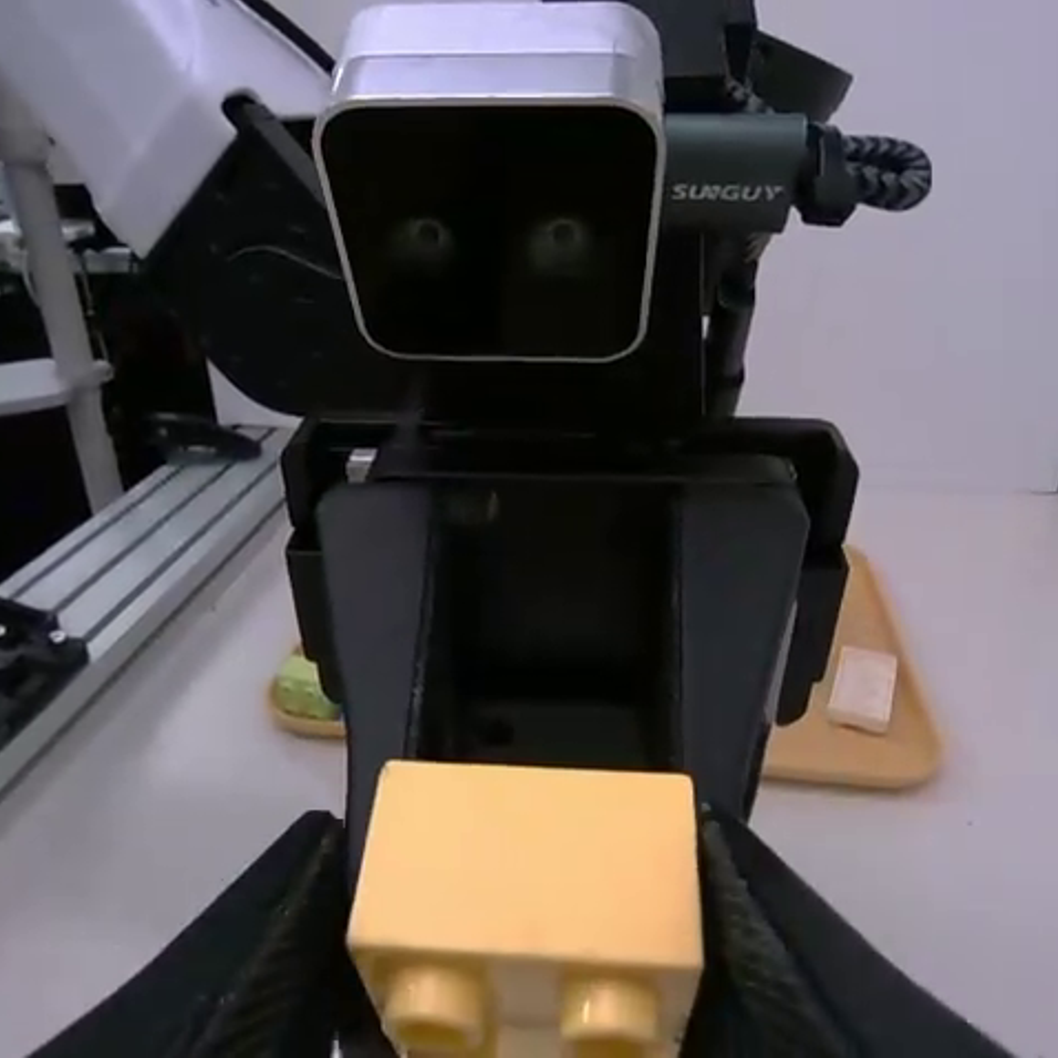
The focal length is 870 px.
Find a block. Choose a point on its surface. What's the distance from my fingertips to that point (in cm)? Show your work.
Where the fingertips would meet: pixel (515, 855), depth ≈ 9.5 cm
Block: pixel (530, 924), depth ≈ 7.6 cm
Forward = object depth − fingertip depth = 7.6 − 9.5 = -1.9 cm
Right of the fingertips ≈ 0.1 cm
Down from the fingertips ≈ -0.1 cm
Total distance = √(forward² + right² + down²) = √((-1.9)² + 0.1² + (-0.1)²) = 1.9 cm
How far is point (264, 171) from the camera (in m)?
0.204
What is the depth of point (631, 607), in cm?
14.5
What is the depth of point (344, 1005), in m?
0.089
